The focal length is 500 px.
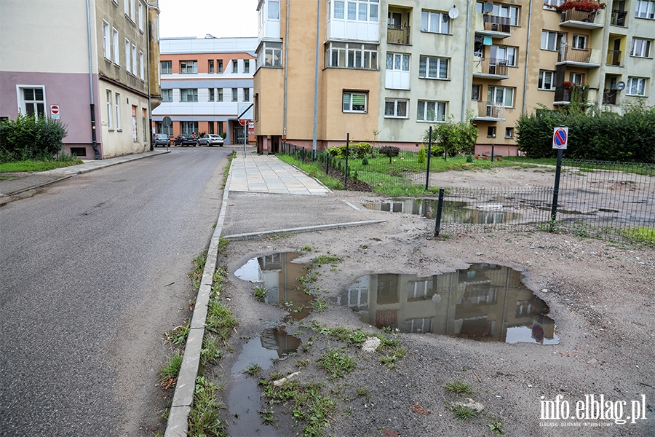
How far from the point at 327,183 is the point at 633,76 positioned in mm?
35461

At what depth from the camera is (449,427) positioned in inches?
129

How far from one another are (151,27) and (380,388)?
137 feet

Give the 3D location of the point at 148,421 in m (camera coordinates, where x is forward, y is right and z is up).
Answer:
(3.30, -1.18, -1.33)

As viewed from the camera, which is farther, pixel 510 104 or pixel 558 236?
pixel 510 104

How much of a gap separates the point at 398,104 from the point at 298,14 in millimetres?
8888

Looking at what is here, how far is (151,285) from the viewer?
6.00 meters

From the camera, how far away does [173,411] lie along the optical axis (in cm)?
328

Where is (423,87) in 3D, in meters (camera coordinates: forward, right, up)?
(34.53, 6.61, 8.96)

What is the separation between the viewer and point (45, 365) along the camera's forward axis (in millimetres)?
3979

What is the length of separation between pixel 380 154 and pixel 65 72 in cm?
1690

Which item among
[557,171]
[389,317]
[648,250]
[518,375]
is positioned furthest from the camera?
[557,171]

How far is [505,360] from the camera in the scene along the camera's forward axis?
4.27 metres

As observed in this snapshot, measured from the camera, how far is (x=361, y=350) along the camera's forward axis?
14.3 feet

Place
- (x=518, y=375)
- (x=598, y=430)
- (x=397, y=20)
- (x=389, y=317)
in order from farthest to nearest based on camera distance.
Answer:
(x=397, y=20) → (x=389, y=317) → (x=518, y=375) → (x=598, y=430)

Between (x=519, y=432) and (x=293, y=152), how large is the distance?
85.4 feet

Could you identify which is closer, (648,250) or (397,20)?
(648,250)

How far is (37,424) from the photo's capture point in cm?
322

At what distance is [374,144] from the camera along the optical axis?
111 feet

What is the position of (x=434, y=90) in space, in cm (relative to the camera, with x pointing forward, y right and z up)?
(3462, 733, 878)

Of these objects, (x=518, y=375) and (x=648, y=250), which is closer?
(x=518, y=375)

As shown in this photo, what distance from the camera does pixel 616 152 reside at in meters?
26.0

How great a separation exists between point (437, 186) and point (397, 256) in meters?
9.47
